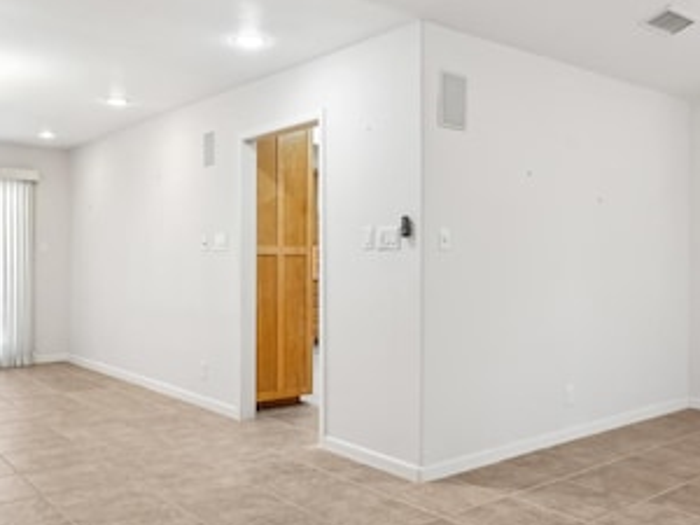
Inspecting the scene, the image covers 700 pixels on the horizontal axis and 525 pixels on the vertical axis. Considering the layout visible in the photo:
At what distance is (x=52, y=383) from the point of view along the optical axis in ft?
22.5

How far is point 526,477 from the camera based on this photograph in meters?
4.02

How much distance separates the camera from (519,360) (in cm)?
445

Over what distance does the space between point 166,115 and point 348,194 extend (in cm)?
278

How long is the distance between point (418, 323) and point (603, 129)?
7.63ft

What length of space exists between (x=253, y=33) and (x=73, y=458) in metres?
2.85

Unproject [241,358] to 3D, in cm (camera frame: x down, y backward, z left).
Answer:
(74, -535, 85)

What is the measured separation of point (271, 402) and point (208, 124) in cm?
238

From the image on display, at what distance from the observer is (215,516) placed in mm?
3332

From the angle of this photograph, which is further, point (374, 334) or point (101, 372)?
point (101, 372)

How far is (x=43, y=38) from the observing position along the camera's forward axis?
421 centimetres

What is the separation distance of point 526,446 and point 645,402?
5.04 feet

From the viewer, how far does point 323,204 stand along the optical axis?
4.57m

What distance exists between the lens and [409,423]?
13.0 feet

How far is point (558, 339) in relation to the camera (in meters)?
4.73

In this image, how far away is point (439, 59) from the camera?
398 centimetres

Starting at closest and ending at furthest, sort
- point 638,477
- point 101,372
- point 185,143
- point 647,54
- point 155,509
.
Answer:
point 155,509
point 638,477
point 647,54
point 185,143
point 101,372

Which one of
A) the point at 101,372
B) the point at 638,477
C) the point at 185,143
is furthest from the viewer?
the point at 101,372

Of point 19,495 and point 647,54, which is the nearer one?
point 19,495

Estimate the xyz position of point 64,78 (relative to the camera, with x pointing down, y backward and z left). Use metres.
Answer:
(-1.39, -5.13, 2.16)

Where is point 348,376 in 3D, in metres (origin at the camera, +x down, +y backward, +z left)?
(0.72, -4.35, 0.01)

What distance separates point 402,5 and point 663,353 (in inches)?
144

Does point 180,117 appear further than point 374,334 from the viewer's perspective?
Yes
